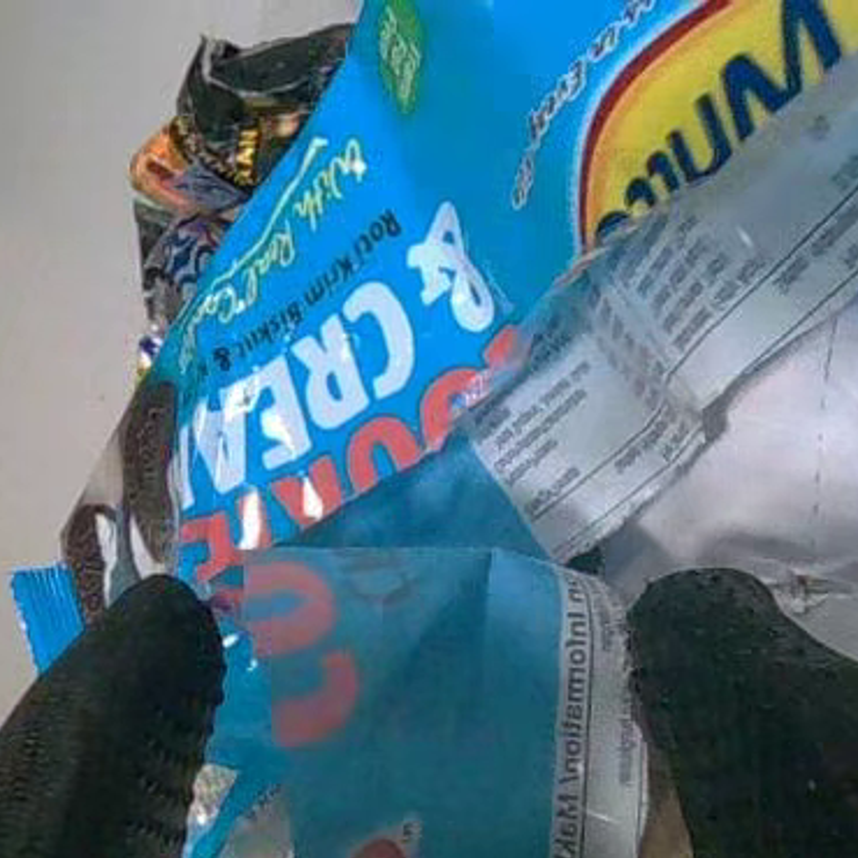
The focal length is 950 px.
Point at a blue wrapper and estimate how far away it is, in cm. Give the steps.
Location: (393, 583)
Edge pixels: (288, 830), (641, 830)
Span in the image = 641 - 288 = 353 px
Real span: about 3.9 cm
Depth = focal length * real span / span in the image = 950 * 3.9 / 353 = 10.5 cm
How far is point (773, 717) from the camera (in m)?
0.07
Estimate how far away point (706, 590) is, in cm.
9.3
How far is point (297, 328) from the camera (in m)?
0.14
